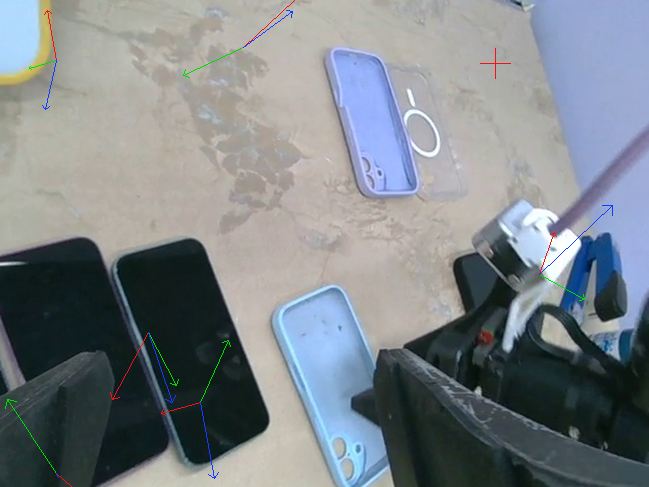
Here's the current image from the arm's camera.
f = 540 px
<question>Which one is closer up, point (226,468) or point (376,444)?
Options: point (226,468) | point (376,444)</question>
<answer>point (226,468)</answer>
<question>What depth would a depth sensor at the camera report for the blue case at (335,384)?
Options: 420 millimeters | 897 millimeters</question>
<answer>420 millimeters</answer>
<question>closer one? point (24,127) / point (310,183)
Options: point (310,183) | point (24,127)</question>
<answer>point (24,127)</answer>
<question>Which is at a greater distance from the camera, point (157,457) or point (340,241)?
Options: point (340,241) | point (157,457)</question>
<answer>point (340,241)</answer>
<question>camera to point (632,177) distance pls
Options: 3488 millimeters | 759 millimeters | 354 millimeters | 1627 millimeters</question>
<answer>759 millimeters</answer>
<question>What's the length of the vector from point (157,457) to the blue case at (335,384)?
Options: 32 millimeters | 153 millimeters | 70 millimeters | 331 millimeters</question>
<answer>153 millimeters</answer>
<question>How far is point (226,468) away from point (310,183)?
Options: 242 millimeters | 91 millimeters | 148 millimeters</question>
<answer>242 millimeters</answer>
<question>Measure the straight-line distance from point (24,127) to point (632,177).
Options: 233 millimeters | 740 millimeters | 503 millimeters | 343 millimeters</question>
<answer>740 millimeters</answer>
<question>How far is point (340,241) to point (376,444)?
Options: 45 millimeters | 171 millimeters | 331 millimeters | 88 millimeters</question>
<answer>171 millimeters</answer>
